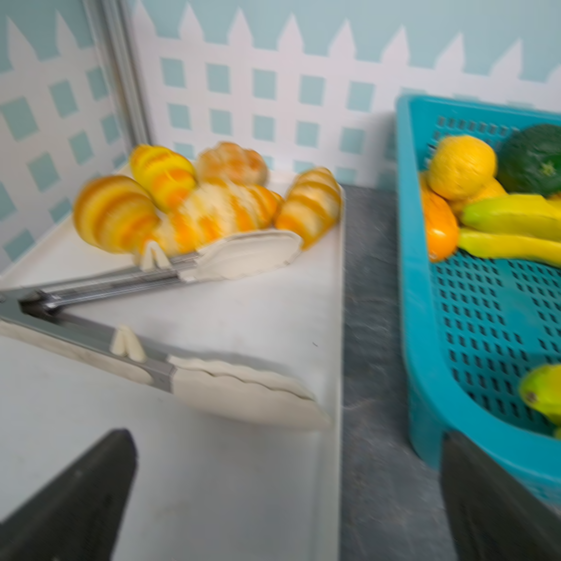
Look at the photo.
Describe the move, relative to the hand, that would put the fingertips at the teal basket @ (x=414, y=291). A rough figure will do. 56 mm to the right / 21 mm up / 53 mm forward
